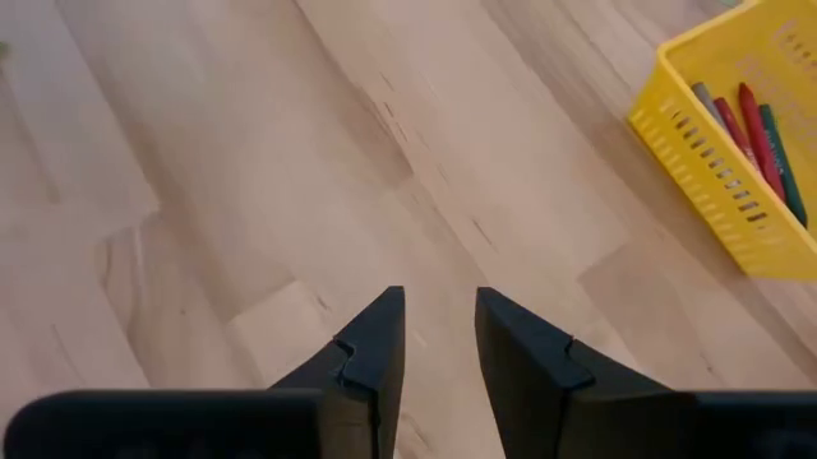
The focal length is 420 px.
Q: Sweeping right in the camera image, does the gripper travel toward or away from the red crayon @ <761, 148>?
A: toward
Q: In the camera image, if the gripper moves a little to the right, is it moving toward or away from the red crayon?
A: toward
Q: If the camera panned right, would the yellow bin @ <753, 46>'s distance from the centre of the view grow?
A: no
